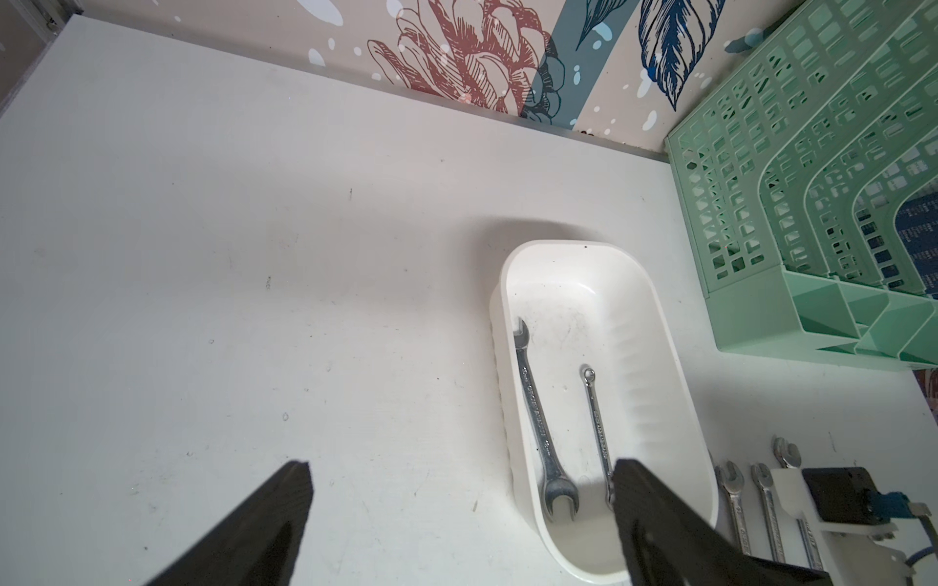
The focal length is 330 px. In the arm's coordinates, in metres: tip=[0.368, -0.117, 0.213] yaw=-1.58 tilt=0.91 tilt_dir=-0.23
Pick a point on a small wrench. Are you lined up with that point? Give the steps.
Small wrench: at (731, 481)
Going straight down, the gripper lands at: (398, 452)
Offset right in the picture: about 0.344 m
Offset up in the picture: about -0.029 m
Picture right, in the arm's axes = (cos(yaw), sin(yaw)) = (cos(-1.58), sin(-1.58)) = (-0.009, -1.000)
Picture up, in the arm's axes = (-sin(yaw), cos(yaw)) = (1.000, -0.009)
Move = offset right * picture right + offset up * picture up = 0.344 * (-0.009, -1.000) + (-0.029) * (1.000, -0.009) = (-0.032, -0.344) m
New position = tip + move = (0.368, -0.117) + (-0.032, -0.344) = (0.336, -0.461) m
Distance to move = sqrt((-0.032)^2 + (-0.344)^2) = 0.345 m
Lined up (within 0.02 m)? 0.345 >= 0.02, so no
